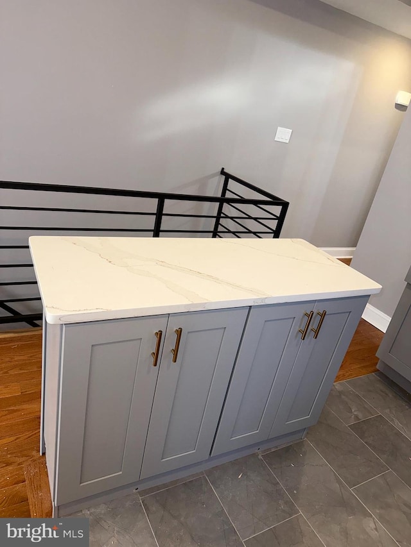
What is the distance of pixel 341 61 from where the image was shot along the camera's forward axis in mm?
3639

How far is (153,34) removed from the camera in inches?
108

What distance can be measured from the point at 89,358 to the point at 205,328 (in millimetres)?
394

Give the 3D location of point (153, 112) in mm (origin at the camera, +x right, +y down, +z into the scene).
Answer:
(-398, -1242, 2955)

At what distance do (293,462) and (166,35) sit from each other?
2.89 meters

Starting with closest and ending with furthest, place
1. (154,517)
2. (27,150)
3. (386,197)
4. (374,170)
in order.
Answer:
1. (154,517)
2. (27,150)
3. (386,197)
4. (374,170)

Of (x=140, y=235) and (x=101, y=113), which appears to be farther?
(x=140, y=235)

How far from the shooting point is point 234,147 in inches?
136

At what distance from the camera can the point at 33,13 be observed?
2334 millimetres

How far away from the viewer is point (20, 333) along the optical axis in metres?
2.41

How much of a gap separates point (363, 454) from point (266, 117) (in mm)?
2808

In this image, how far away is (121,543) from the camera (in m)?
1.39

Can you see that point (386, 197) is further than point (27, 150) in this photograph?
Yes

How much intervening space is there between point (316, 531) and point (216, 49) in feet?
10.4

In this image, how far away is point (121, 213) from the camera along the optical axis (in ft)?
8.28

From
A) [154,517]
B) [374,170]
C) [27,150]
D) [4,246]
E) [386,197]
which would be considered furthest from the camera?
[374,170]

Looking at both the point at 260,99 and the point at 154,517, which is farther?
the point at 260,99

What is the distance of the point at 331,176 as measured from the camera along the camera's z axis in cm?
425

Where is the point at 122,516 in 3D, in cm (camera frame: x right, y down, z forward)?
(-32, 94, 148)

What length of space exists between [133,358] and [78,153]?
2070 millimetres

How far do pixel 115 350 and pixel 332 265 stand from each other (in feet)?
3.68

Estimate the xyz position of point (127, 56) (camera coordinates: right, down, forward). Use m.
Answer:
(-0.55, -1.53, 2.70)

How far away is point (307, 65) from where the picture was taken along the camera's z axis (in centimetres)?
347
